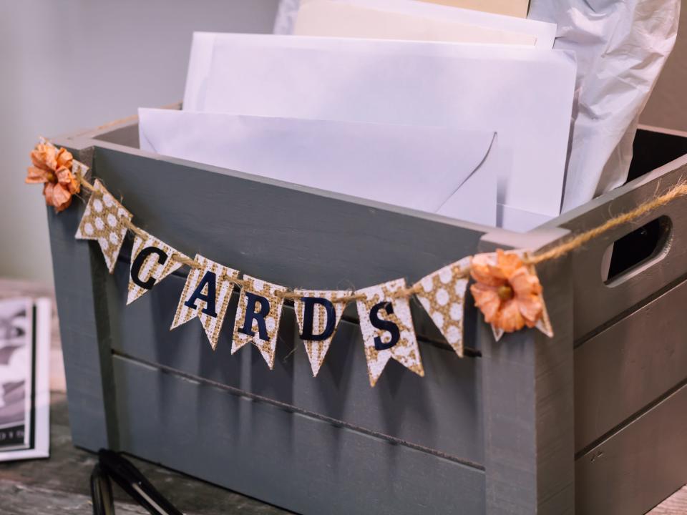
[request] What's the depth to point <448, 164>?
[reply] Roughly 28.0 in
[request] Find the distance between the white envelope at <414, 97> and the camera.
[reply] Roughly 30.0 in
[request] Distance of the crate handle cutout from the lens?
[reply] Roughly 30.5 in
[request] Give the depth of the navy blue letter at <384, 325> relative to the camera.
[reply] Roughly 26.7 in
